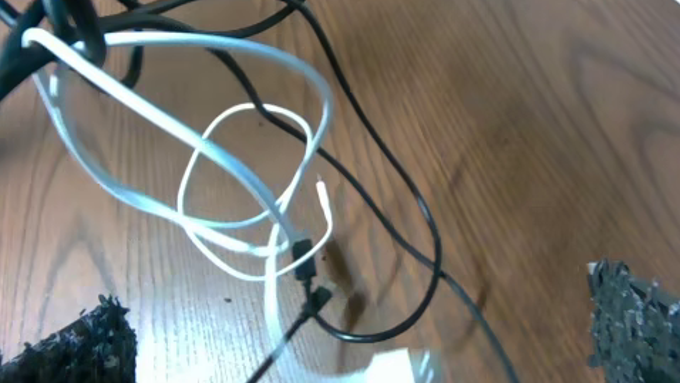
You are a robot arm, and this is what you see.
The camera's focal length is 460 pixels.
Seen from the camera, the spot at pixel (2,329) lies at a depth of 37.7cm.
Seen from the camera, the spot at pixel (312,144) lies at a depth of 38.4cm.
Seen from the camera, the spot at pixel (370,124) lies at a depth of 39.8cm.
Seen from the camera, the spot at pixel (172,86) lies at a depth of 46.4cm.
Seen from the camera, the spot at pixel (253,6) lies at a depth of 49.6cm.
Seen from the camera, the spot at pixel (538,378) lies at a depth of 29.0cm.
